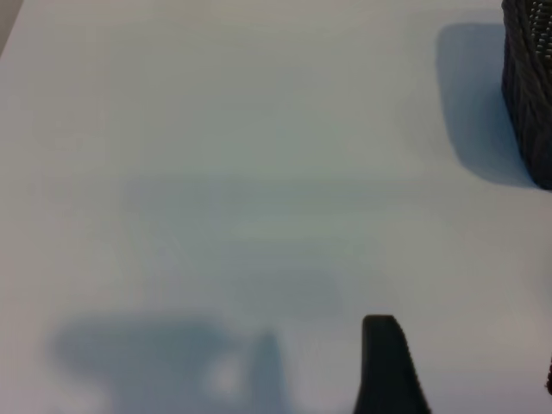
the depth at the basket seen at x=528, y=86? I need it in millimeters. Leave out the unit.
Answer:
283
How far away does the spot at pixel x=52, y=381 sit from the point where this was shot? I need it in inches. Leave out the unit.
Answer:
9.4
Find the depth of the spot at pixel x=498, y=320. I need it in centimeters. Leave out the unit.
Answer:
26.3
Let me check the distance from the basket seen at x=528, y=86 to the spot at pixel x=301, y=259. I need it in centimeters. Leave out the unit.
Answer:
17.9
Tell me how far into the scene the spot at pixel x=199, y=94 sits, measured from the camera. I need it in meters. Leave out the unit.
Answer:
0.352
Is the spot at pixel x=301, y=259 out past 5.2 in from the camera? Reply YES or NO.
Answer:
YES
